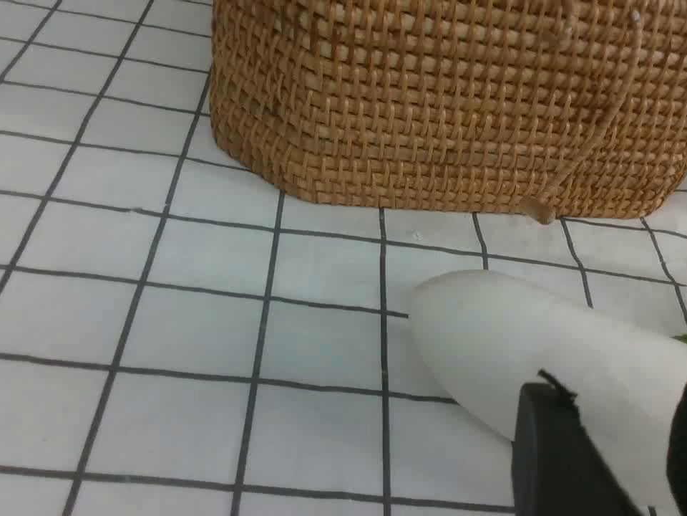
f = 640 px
What depth does the camera see the spot at (x=620, y=112) at?
=> Measured from the camera, the spot at (x=620, y=112) is 28.5 cm away.
How far do you reckon the radish at (x=523, y=337) is from the spot at (x=528, y=296)?
=> Measured point to point, the radish at (x=523, y=337) and the spot at (x=528, y=296) are 1.8 cm apart.
Does the camera see the radish at (x=523, y=337) at a greater distance than the spot at (x=453, y=193)? Yes or no?
=> No
What's the z-distance of the spot at (x=20, y=296) from the camera?
=> From the lens, the spot at (x=20, y=296) is about 24.1 cm away.
What is the distance between the camera and the spot at (x=528, y=296)?
=> The distance between the lens and the spot at (x=528, y=296) is 22.1 cm.
Estimate how far from the lens the spot at (x=189, y=458) is.
=> The distance from the camera to the spot at (x=189, y=458) comes out to 20.8 cm.
Distance of the spot at (x=453, y=193) relative to the spot at (x=381, y=383)?
=> From the spot at (x=381, y=383) to the spot at (x=453, y=193) it is 11.0 cm.
